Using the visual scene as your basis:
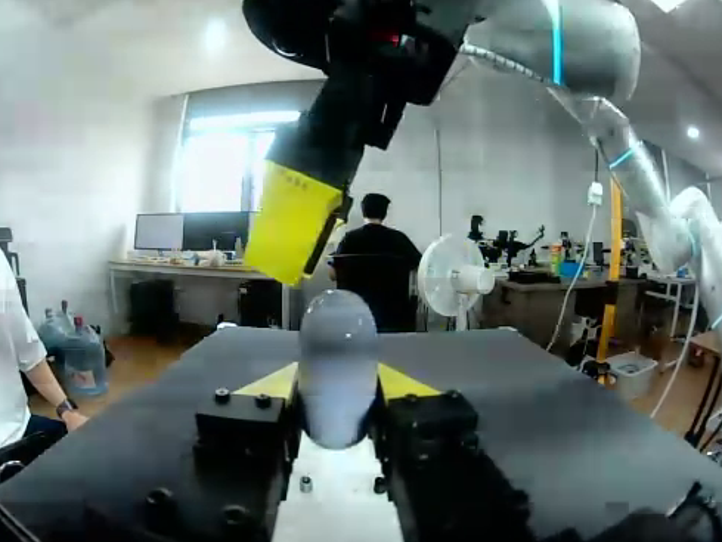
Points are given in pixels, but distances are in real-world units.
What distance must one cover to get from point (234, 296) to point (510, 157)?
9.869ft

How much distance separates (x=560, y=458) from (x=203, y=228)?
8.900 feet

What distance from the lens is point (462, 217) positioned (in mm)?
2777

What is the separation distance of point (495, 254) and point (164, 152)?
322.0 centimetres

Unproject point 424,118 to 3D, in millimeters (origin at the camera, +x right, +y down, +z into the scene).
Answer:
(634, -1443, 2687)

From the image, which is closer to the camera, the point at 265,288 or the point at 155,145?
the point at 265,288

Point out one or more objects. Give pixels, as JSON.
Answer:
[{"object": "case", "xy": [337, 369]}]

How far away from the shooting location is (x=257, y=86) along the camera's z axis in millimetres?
2650

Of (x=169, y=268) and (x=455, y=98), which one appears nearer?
(x=169, y=268)

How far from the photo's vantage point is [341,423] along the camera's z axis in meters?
0.084

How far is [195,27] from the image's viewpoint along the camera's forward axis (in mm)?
1582

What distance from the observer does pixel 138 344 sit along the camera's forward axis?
2130 millimetres

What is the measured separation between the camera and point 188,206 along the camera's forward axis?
282.6 cm

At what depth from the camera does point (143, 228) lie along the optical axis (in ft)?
7.664

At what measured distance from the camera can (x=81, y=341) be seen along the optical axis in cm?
120.1

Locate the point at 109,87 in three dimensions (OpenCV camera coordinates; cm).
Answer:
(-225.9, -163.6, 174.6)

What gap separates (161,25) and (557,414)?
2.908 m

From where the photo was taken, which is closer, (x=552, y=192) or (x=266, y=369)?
(x=266, y=369)
